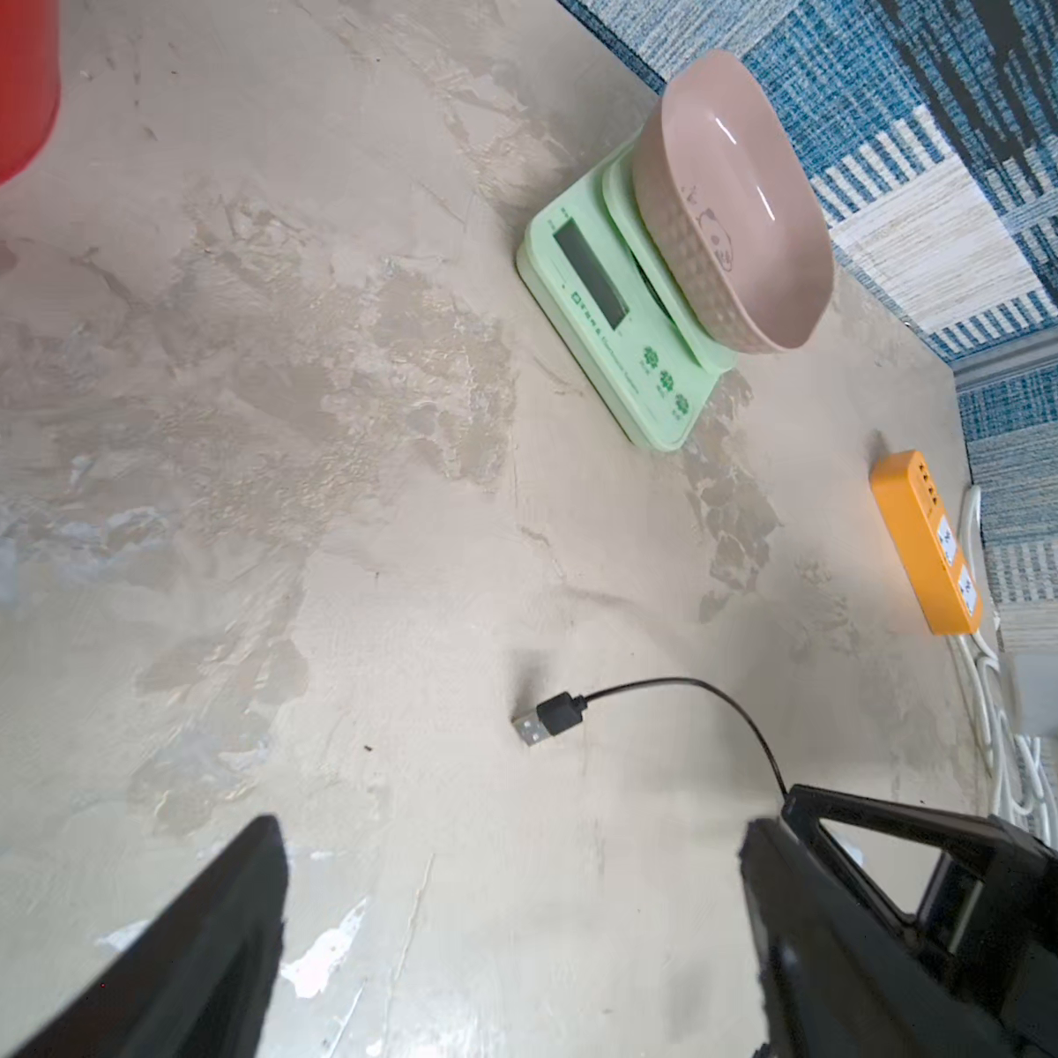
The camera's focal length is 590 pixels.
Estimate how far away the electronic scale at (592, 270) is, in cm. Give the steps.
Physical size ≈ 12.7 cm
Edges: (564, 192), (704, 404)
Size in pixels = √((704 − 564)² + (404 − 192)²) = 254 px
Depth = focal length × physical size / size in pixels = 590 × 12.7 / 254 = 29.5 cm
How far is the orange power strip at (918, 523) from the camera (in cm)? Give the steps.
Physical size ≈ 16.1 cm
Edges: (890, 455), (965, 633)
Size in pixels = √((965 − 890)² + (633 − 455)²) = 193 px
Depth = focal length × physical size / size in pixels = 590 × 16.1 / 193 = 49.2 cm
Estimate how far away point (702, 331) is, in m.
0.319
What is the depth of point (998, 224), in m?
0.565
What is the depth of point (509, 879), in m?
0.226
